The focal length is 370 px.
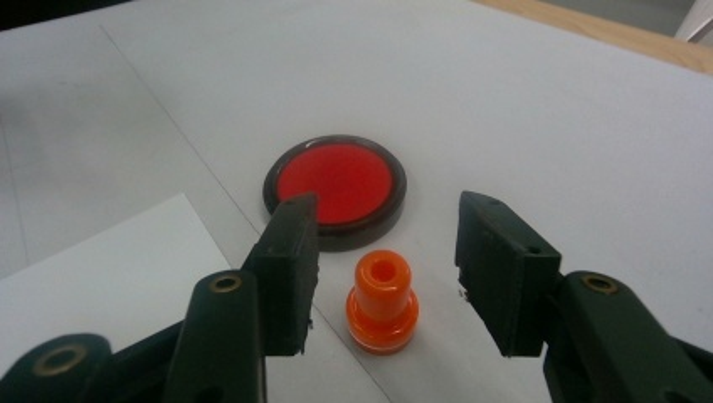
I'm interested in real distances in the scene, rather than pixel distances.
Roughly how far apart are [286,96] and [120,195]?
120 mm

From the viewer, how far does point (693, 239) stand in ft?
0.52

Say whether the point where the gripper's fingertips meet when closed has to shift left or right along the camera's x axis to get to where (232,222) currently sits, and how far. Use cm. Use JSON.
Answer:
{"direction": "left", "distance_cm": 6.9}

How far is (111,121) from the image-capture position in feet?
0.80

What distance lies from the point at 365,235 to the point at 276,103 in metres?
0.14

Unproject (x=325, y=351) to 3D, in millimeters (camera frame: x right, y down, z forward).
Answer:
(-11, 55, 134)

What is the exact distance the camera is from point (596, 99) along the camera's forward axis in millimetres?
233

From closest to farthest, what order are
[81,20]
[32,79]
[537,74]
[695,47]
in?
[537,74]
[32,79]
[695,47]
[81,20]

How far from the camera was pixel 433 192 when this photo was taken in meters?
0.18

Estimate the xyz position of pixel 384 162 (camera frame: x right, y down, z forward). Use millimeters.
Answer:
(14, -20, 185)

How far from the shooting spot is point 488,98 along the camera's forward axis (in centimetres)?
24.0

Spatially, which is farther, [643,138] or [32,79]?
[32,79]

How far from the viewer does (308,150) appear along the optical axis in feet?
0.64

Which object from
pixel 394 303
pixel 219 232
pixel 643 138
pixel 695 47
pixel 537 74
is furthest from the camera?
pixel 695 47

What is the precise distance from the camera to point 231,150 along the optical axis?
0.22m

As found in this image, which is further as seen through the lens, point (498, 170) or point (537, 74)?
point (537, 74)

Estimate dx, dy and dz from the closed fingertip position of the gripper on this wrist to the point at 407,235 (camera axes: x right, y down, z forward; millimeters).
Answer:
(15, 9, 55)

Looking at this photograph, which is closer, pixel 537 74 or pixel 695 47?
pixel 537 74

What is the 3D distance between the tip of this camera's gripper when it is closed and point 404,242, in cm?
5.6

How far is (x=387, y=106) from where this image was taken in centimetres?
23.9

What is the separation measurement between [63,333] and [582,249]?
0.22m

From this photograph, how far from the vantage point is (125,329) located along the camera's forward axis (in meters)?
0.14

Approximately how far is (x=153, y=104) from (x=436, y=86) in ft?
0.65

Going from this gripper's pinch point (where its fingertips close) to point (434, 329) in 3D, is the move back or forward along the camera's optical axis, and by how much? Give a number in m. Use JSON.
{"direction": "forward", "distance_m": 0.025}

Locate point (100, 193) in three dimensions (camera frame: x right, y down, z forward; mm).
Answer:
(-139, -4, 197)

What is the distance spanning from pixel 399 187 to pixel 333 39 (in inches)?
7.75

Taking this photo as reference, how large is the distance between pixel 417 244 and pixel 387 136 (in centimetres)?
8.0
